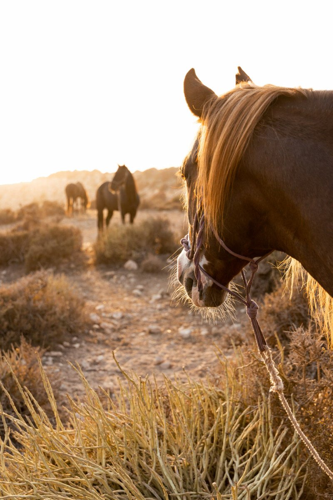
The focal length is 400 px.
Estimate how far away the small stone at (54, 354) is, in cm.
437.1
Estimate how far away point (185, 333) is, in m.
5.027
